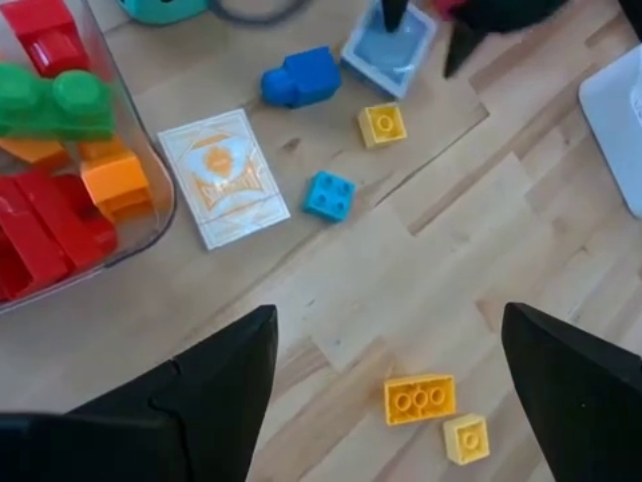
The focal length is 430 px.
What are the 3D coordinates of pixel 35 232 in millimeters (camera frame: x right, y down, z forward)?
(-159, -5, 252)

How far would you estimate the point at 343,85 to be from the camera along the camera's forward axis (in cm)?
38.5

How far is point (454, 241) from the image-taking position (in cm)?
40.2

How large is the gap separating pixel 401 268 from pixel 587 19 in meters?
0.399

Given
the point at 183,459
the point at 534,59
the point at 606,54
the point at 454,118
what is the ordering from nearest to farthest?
the point at 183,459 < the point at 454,118 < the point at 534,59 < the point at 606,54

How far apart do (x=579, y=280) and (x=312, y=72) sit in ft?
1.150

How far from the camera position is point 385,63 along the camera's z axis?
386mm

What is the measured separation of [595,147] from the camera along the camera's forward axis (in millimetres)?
476

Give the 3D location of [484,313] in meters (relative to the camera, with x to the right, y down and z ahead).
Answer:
(0.157, 0.070, 0.403)

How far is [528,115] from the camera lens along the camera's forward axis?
1.473 feet

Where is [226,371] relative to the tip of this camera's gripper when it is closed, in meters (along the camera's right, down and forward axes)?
(-0.034, 0.002, -0.034)

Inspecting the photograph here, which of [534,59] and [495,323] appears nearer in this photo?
[495,323]

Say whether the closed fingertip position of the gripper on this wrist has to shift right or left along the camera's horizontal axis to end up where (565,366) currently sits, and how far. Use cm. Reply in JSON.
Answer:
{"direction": "right", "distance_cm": 2.7}

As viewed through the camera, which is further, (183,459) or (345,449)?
(345,449)

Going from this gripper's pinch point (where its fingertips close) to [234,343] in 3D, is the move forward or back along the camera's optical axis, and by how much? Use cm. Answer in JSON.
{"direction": "back", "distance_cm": 2.5}

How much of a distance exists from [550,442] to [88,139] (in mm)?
293

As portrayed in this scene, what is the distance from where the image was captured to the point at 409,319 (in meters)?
0.378

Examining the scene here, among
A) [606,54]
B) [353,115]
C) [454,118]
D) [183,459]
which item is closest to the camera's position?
[183,459]

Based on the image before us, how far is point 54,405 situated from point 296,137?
258 mm

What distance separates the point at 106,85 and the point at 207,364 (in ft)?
0.820

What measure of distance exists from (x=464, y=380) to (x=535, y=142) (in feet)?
0.857

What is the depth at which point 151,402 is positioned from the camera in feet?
0.205

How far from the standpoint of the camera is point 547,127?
0.456 metres

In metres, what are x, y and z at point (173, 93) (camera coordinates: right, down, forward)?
(-0.112, -0.113, 0.339)

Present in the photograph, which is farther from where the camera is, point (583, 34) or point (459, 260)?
point (583, 34)

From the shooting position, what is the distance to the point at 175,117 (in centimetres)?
33.8

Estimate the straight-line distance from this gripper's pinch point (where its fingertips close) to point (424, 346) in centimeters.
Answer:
29.1
